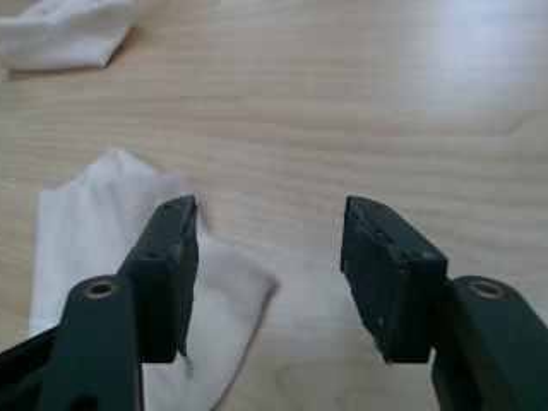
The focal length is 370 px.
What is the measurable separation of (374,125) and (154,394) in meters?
0.145

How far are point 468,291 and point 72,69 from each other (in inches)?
10.95

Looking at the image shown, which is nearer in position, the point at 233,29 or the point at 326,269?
the point at 326,269

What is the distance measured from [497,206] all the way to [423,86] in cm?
6.9

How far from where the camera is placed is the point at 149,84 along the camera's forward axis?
22.5cm

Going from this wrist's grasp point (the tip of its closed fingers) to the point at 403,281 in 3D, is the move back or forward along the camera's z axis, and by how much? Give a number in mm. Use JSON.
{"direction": "back", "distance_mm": 39}

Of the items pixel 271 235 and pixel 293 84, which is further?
pixel 293 84

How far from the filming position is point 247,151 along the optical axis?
18.2 centimetres

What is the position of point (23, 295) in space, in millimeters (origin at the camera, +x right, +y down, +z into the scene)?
(-116, 42, 162)

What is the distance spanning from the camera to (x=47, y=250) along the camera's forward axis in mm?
172

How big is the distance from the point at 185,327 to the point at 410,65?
0.560 ft

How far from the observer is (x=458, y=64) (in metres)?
0.186

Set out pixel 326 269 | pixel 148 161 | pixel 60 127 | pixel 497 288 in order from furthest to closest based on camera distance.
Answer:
pixel 60 127 > pixel 148 161 > pixel 326 269 > pixel 497 288

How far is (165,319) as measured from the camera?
0.071 metres

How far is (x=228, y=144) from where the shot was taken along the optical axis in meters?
0.187

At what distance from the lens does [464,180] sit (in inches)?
6.05

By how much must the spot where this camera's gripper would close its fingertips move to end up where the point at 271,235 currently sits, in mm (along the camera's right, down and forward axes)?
(0, 6, 43)

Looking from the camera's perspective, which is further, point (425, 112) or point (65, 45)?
point (65, 45)

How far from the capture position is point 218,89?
21.0cm

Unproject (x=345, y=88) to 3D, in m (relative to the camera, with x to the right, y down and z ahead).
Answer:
(0.035, -0.059, 0.192)

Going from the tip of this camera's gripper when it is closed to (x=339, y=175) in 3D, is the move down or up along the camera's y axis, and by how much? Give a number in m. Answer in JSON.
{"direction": "up", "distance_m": 0.019}

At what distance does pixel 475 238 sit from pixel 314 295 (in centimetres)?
6.1

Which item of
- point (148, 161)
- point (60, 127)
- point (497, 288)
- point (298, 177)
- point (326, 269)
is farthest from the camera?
point (60, 127)

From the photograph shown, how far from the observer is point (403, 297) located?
7.4 cm

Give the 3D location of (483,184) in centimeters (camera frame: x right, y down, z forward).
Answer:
(8.1, -0.8, 15.2)

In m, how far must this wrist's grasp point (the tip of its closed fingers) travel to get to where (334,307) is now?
0.045

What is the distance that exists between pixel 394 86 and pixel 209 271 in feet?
0.410
